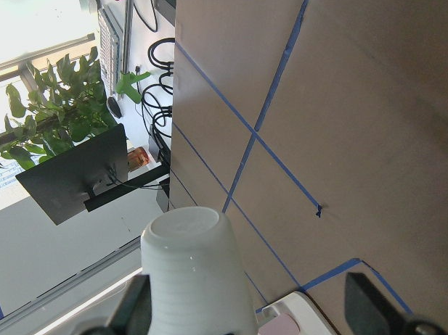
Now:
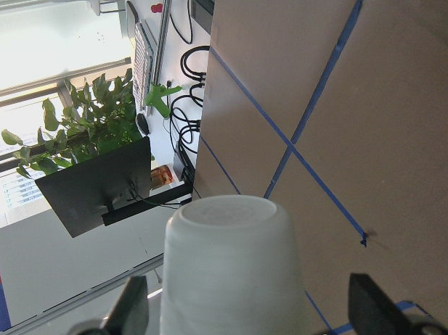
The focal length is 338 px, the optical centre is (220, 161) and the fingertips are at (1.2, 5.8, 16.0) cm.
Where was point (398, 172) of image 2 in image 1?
[341, 157]
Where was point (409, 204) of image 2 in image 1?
[350, 181]
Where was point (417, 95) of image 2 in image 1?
[349, 95]
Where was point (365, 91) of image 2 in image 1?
[310, 89]
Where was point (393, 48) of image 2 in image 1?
[329, 56]
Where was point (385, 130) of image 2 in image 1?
[328, 122]
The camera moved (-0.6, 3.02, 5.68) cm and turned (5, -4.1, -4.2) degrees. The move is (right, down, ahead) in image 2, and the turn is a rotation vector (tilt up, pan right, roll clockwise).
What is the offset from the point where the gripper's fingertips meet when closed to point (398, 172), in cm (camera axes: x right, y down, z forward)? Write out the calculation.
In image 1: (341, 157)
Lens distortion: small
With the camera's turn undone = (341, 157) rotated by (-5, 4.1, 4.2) degrees = (368, 197)
Disparity in x = 368 - 398 = -30 px
Pixels from centre = 368 - 220 = 148 px
Depth = (focal length × move right - pixels from centre × move ahead) / disparity = (338 × (-0.6) - 148 × 5.68) / (-30) = (-202.8 - 840.64) / (-30) = -1043.44 / (-30) = 34.8 cm
Right of the camera = (x - centre x) × depth / focal length = (398 - 220) × 34.8 / 338 = 18.3 cm
Down from the camera = (y - centre y) × depth / focal length = (172 - 161) × 34.8 / 338 = 1.1 cm
From the fingertips = (right, down, depth) - fingertips = (18.3, 1.1, 34.8) - (1.2, 5.8, 16.0) = (17.1, -4.7, 18.8) cm
Between the fingers? no
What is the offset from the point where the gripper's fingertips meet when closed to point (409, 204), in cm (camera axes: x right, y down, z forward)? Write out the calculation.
In image 1: (350, 181)
Lens distortion: small
With the camera's turn undone = (350, 181) rotated by (-5, 4.1, 4.2) degrees = (377, 223)
Disparity in x = 377 - 409 = -32 px
Pixels from centre = 377 - 220 = 157 px
Depth = (focal length × move right - pixels from centre × move ahead) / disparity = (338 × (-0.6) - 157 × 5.68) / (-32) = (-202.8 - 891.76) / (-32) = -1094.56 / (-32) = 34.2 cm
Right of the camera = (x - centre x) × depth / focal length = (409 - 220) × 34.2 / 338 = 19.1 cm
Down from the camera = (y - centre y) × depth / focal length = (204 - 161) × 34.2 / 338 = 4.4 cm
From the fingertips = (right, down, depth) - fingertips = (19.1, 4.4, 34.2) - (1.2, 5.8, 16.0) = (17.9, -1.4, 18.2) cm
Between the fingers? no
